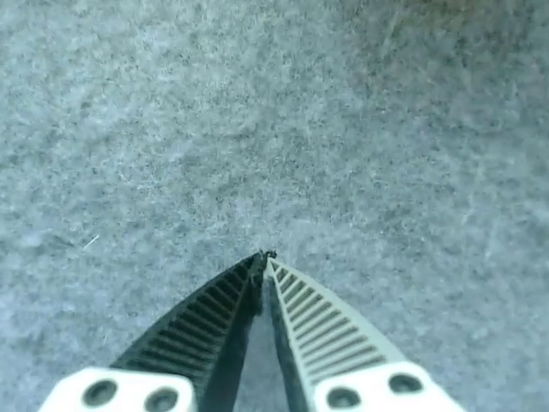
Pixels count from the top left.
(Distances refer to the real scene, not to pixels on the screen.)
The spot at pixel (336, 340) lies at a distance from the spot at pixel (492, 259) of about 7.1 cm.
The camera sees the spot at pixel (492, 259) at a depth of 12.9 cm.
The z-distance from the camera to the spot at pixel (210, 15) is 14.8 cm.
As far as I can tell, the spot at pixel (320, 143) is 13.9 cm from the camera.
